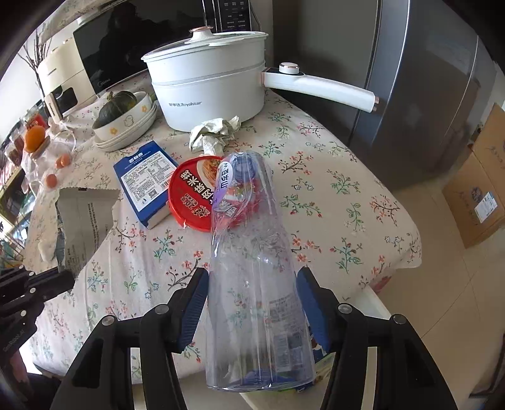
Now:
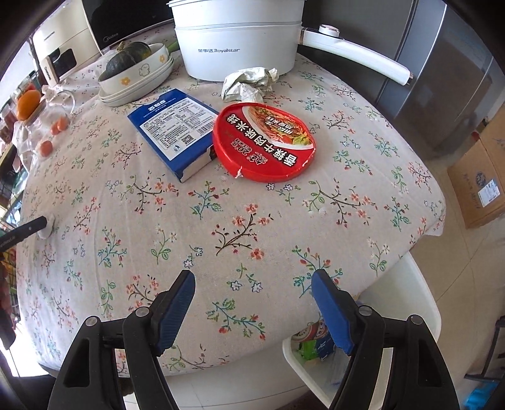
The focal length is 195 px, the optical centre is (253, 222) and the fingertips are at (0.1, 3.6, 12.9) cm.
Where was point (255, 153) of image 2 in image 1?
[200, 207]
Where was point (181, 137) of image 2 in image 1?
[148, 191]
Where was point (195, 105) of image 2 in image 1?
[163, 159]
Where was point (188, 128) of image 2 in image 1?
[155, 183]
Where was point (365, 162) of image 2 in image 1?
[315, 204]
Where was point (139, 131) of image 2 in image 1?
[120, 182]
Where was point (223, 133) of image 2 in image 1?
[175, 189]
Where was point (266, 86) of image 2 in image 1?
[228, 135]
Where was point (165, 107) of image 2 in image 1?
[141, 160]
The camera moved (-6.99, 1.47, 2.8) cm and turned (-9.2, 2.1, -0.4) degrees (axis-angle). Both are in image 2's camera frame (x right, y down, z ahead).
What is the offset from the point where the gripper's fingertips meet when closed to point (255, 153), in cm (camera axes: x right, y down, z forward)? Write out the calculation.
Same point in image 1: (200, 207)
Lens distortion: small
Corrected for the turn = (200, 207) rotated by (9.2, -2.1, 0.4) degrees = (191, 174)
Parallax in x = 191 − 255 = -64 px
Pixels from centre = 191 − 253 = -62 px
Depth = (focal length × move right − pixels from centre × move ahead) ÷ parallax = (195 × (-6.99) − (-62) × 2.8) ÷ (-64) = (-1363.05 − (-173.6)) ÷ (-64) = -1189.45 ÷ (-64) = 18.6 cm
Right of the camera ≈ 0.2 cm
Down from the camera ≈ -6.8 cm
Offset = (right, down, depth) − fingertips = (0.2, -6.8, 18.6) − (0.1, 3.6, 12.9) = (0.1, -10.4, 5.7) cm
Between the fingers? no
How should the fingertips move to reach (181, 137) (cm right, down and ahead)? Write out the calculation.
Same point in image 1: (148, 191)
Lens distortion: too large to triangulate
Depth by eye ≈ 19.1 cm
Right of the camera ≈ -8.1 cm
Down from the camera ≈ -9.4 cm
Offset = (right, down, depth) − fingertips = (-8.1, -9.4, 19.1) − (0.1, 3.6, 12.9) = (-8.2, -13.0, 6.2) cm
Between the fingers? no
